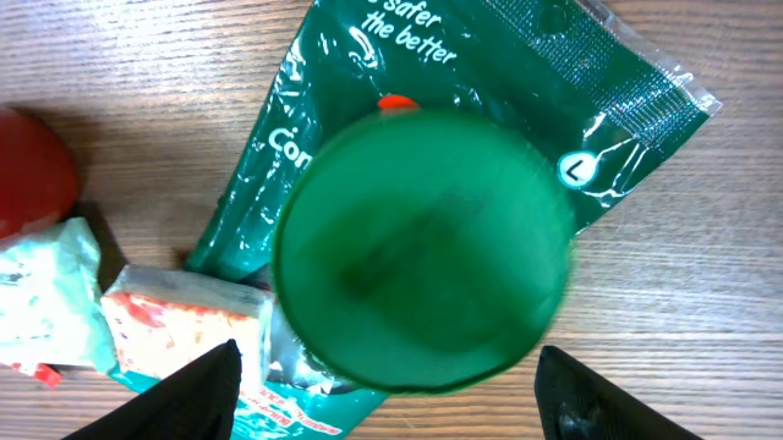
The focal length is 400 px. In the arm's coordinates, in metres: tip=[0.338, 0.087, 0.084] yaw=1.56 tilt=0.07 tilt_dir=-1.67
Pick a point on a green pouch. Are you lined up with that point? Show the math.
Green pouch: pixel (540, 65)
Going straight down, the gripper lands at: (392, 308)
Offset right in the picture ≈ 0.048 m
Offset up in the picture ≈ 0.064 m
Picture right, in the arm's axes = (cos(yaw), sin(yaw)) = (cos(1.56), sin(1.56)) = (0.011, 1.000)
Picture up, in the arm's axes = (-sin(yaw), cos(yaw)) = (-1.000, 0.011)
Move = offset right × picture right + offset up × picture up = 0.048 × (0.011, 1.000) + 0.064 × (-1.000, 0.011) = (-0.063, 0.049) m
Target = tip + move = (0.338, 0.087) + (-0.063, 0.049) = (0.275, 0.136) m
Length of the move = √((-0.063)² + 0.049²) = 0.080 m
Lined up (within 0.02 m)? 0.080 ≥ 0.02, so no
